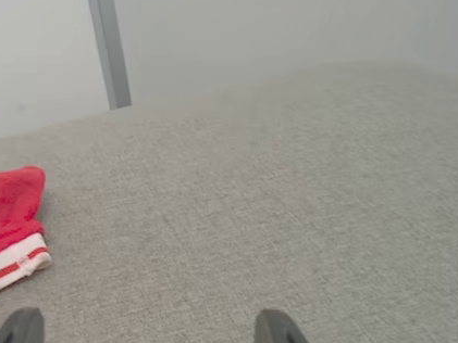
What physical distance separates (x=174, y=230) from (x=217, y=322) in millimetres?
66

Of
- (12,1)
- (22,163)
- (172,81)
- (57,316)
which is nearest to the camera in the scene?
(57,316)

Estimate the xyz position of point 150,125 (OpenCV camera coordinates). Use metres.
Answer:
(-0.056, -0.032, 0.379)

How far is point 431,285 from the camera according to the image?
230 mm

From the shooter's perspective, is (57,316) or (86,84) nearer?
(57,316)

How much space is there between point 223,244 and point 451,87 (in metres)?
0.240

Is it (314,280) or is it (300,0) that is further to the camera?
(300,0)

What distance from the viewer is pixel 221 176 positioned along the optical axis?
0.307 m

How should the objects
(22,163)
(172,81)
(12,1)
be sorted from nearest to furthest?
(22,163) → (12,1) → (172,81)

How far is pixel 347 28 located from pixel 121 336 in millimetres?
634

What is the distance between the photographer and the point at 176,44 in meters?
0.667

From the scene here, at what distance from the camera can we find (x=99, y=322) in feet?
0.692

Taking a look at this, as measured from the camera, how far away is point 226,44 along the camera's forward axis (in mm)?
695

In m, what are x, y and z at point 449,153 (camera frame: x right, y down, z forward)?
(0.120, -0.009, 0.326)

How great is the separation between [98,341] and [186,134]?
18.5 centimetres

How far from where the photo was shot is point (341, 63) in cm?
47.5

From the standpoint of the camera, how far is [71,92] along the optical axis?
1.969 ft

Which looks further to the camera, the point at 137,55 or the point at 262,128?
the point at 137,55

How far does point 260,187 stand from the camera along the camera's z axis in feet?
0.976

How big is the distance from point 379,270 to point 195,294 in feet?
0.257

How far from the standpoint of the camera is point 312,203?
283 mm

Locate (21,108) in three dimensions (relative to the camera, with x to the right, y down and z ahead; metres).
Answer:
(-0.231, -0.071, 0.581)

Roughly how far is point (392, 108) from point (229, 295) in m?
0.211
